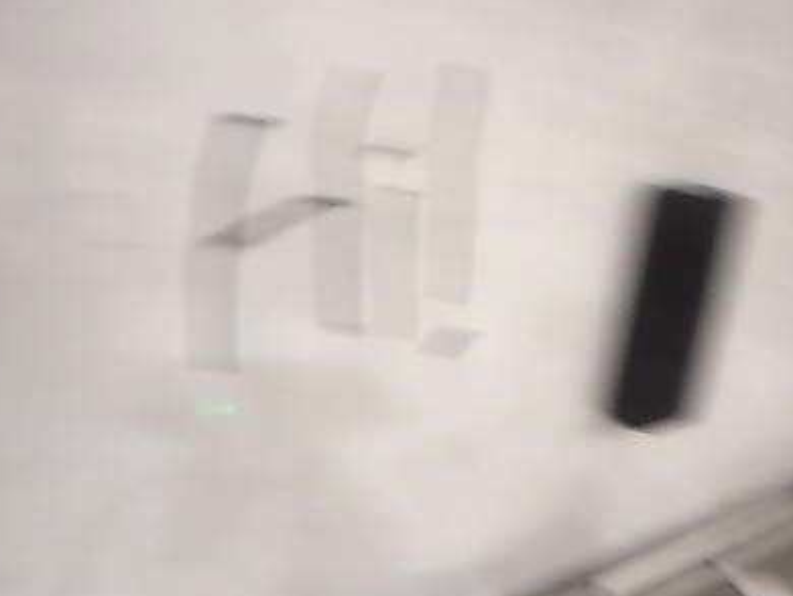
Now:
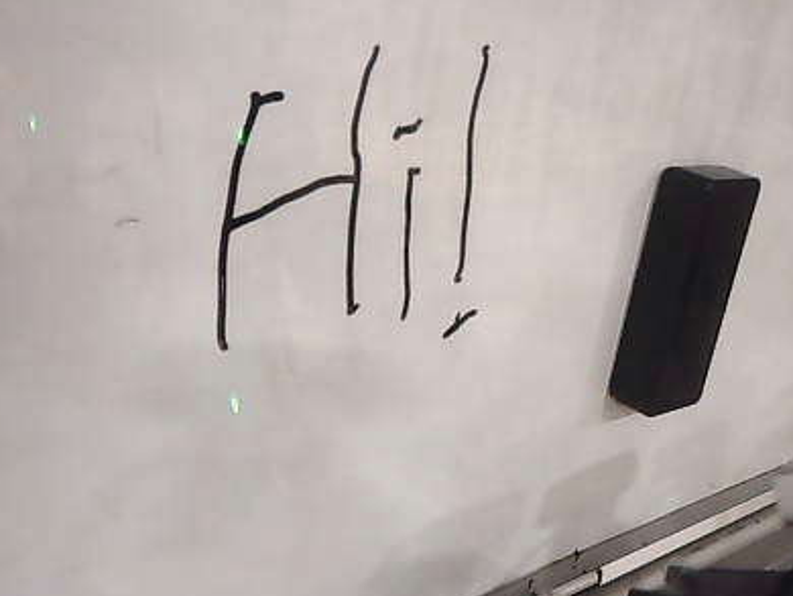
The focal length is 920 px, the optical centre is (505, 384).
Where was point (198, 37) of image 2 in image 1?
[187, 62]
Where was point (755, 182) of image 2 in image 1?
[749, 200]
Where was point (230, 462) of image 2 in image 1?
[225, 480]
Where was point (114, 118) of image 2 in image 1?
[106, 142]
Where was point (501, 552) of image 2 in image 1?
[499, 569]
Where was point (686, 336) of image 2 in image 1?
[680, 351]
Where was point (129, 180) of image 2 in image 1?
[121, 201]
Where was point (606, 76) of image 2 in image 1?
[594, 95]
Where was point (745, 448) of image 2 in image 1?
[744, 463]
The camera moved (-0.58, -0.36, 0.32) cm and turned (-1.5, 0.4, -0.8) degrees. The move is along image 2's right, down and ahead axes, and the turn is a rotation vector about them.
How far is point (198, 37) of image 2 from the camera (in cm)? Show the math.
In image 1: (187, 62)
Lens distortion: small
Without the rotation = (187, 62) rotated by (1.5, -0.4, 0.8) degrees = (181, 29)
Parallax in x = 181 - 198 = -17 px
Pixels from centre = 181 - 505 = -324 px
Depth = (focal length × move right - pixels from centre × move ahead) / parallax = (920 × (-0.58) - (-324) × 0.32) / (-17) = (-533.6 - (-103.68)) / (-17) = -429.92 / (-17) = 25.3 cm
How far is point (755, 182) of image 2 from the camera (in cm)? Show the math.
In image 1: (749, 200)
Lens distortion: small
Without the rotation = (749, 200) rotated by (1.5, -0.4, 0.8) degrees = (746, 179)
Parallax in x = 746 - 755 = -9 px, too small to triangulate
Depth by eye ≈ 44.7 cm
